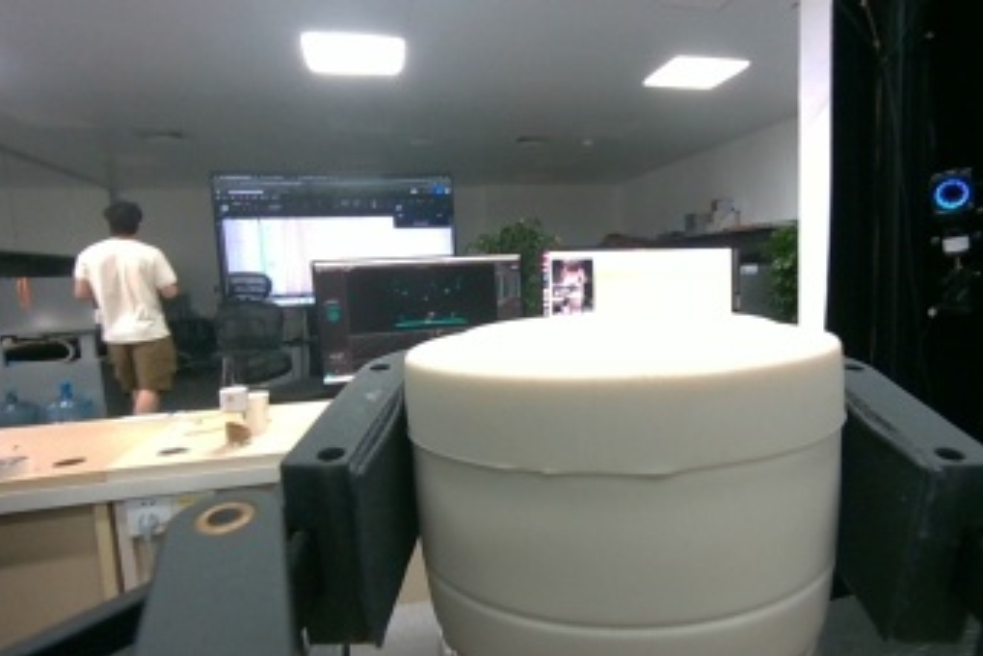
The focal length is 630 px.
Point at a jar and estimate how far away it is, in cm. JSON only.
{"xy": [620, 478], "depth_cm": 6.4}
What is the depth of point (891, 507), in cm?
7.7
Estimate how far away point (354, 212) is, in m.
5.103
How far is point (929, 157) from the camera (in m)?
1.066
